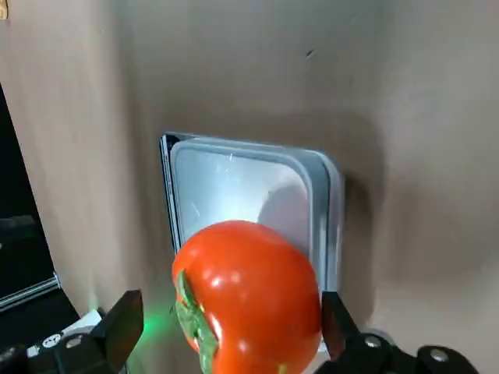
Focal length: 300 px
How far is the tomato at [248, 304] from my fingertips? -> The gap is 26 millimeters.
